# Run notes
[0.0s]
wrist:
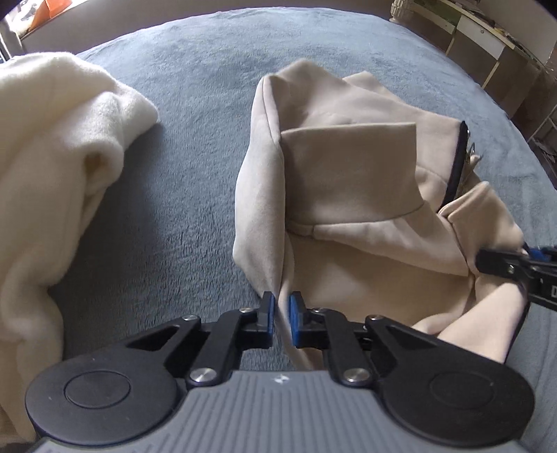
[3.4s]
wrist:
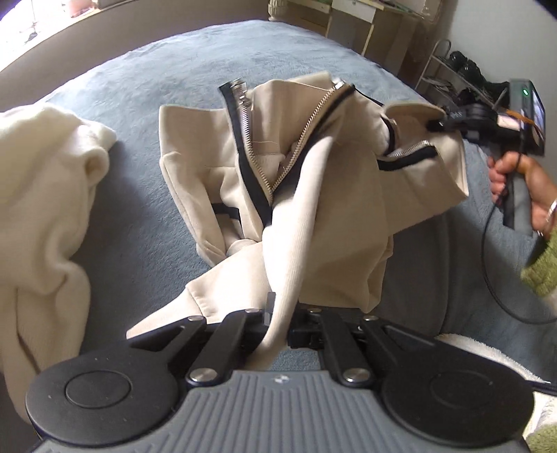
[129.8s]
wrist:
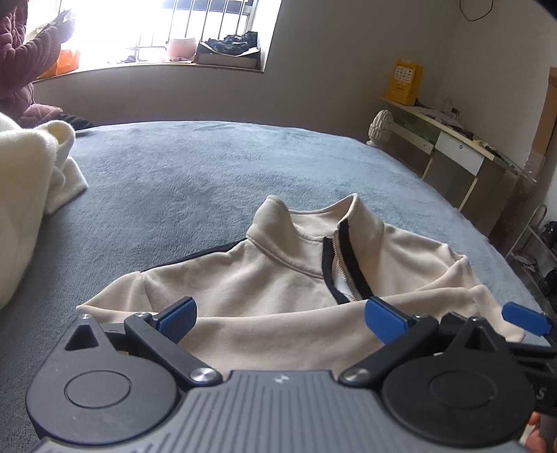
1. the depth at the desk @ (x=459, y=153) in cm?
91.9
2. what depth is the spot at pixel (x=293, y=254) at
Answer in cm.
27.4
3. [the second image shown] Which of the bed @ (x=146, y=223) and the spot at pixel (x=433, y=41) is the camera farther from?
spot at pixel (x=433, y=41)
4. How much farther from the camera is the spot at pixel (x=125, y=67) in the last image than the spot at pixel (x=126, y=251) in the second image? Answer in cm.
62.6
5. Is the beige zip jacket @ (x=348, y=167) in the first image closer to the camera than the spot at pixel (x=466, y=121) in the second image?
Yes.
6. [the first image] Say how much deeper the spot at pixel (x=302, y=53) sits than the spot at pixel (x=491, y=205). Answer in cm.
21.4
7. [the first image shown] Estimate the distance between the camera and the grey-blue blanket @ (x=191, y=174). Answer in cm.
25.7
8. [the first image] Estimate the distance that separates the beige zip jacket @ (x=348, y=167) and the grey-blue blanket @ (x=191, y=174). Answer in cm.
17.2
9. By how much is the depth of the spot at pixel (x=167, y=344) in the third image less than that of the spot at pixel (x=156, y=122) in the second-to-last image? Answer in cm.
35.5
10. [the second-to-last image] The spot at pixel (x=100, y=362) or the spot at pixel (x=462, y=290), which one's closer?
spot at pixel (x=100, y=362)
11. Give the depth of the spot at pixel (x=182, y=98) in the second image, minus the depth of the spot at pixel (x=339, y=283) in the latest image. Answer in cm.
20.1
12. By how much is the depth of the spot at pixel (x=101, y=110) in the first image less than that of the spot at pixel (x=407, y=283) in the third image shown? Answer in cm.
6.8
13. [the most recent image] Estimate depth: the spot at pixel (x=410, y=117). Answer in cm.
125.2
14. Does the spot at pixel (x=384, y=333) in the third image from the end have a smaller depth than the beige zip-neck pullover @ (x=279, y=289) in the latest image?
Yes.
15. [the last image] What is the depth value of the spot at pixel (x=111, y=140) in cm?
45.6
